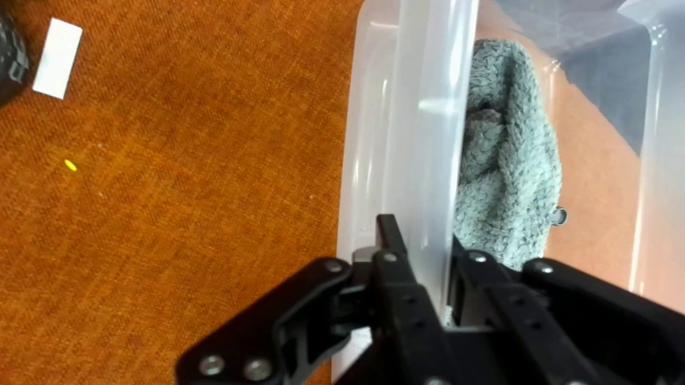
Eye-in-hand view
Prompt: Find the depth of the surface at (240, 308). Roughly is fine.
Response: 10 in

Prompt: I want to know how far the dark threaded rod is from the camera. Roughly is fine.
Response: I can't spot any dark threaded rod.

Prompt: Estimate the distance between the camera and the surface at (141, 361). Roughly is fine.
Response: 9 in

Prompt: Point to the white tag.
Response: (58, 58)

